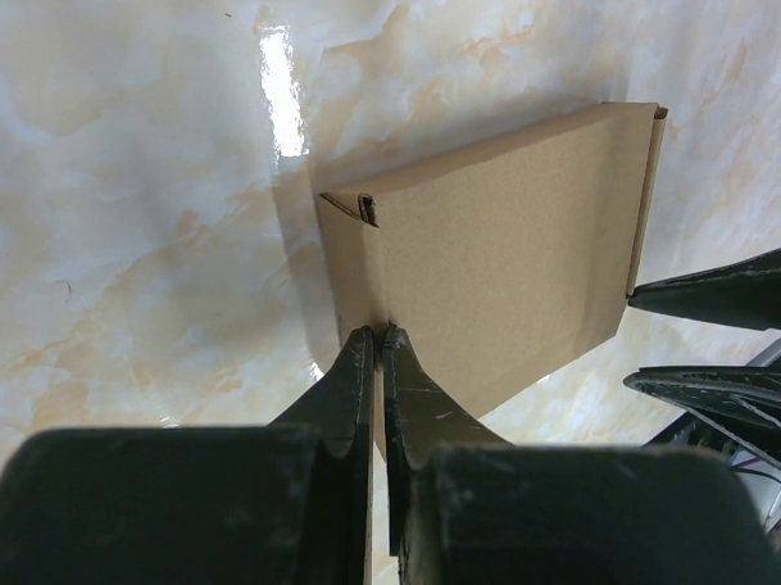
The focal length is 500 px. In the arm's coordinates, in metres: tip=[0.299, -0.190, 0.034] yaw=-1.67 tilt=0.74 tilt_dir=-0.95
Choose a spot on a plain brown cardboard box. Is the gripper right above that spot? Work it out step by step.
Plain brown cardboard box: at (496, 245)
Spot straight below the gripper: (345, 315)
Offset right in the image ≈ 0.041 m
Offset up in the image ≈ 0.022 m
Image right, in the arm's axes = (cos(yaw), sin(yaw)) = (cos(-1.67), sin(-1.67)) = (-0.099, -0.995)
Image up, in the arm's axes = (-sin(yaw), cos(yaw)) = (0.995, -0.099)
Move = offset right * image right + offset up * image up = 0.041 * (-0.099, -0.995) + 0.022 * (0.995, -0.099) = (0.018, -0.043) m
Target = tip + move = (0.299, -0.190) + (0.018, -0.043) = (0.317, -0.233) m
Distance to move = sqrt(0.018^2 + (-0.043)^2) = 0.047 m
Lined up (within 0.02 m)? 0.047 >= 0.02, so no
